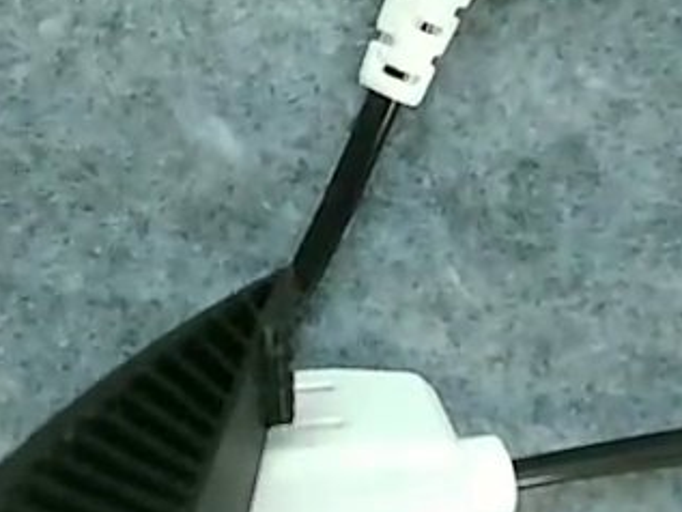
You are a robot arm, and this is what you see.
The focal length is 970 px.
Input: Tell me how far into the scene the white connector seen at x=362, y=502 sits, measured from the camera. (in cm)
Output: 11.7cm
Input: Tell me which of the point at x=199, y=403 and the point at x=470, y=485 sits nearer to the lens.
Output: The point at x=199, y=403
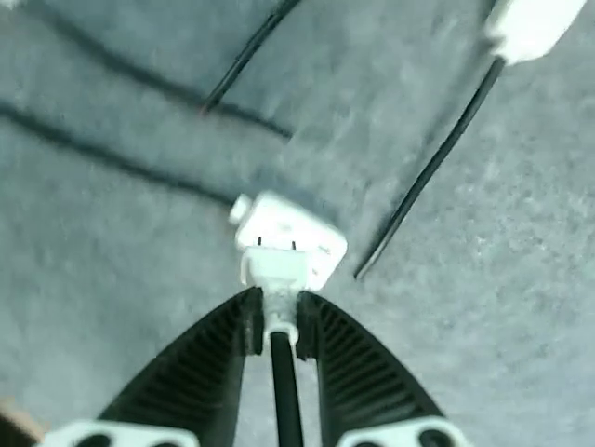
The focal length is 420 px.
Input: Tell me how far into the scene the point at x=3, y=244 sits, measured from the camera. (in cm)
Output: 20.6cm
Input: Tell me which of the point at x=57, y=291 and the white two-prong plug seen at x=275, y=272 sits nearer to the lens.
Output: The white two-prong plug seen at x=275, y=272
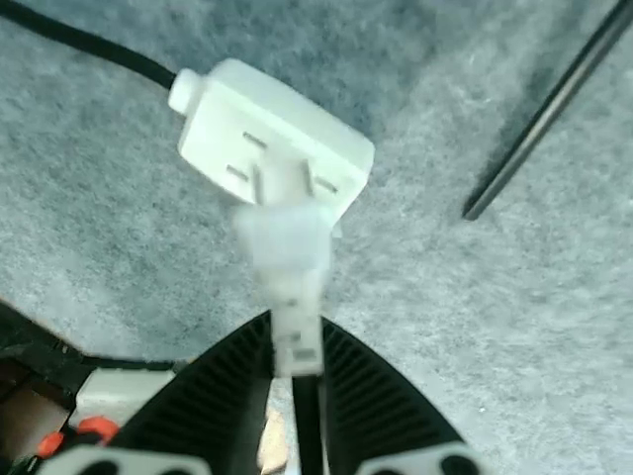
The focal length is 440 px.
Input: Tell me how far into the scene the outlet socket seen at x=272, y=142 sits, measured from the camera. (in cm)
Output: 11.4cm
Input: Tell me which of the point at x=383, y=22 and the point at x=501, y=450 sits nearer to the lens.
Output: The point at x=383, y=22
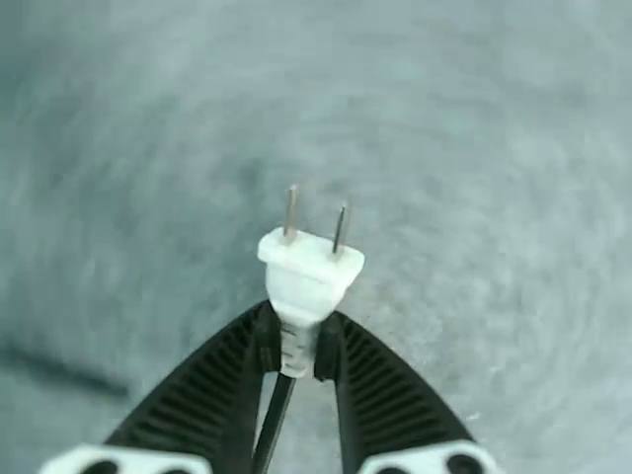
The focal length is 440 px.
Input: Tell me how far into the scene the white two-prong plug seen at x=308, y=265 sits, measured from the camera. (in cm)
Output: 10.4cm
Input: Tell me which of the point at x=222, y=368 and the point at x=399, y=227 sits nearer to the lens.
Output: The point at x=222, y=368
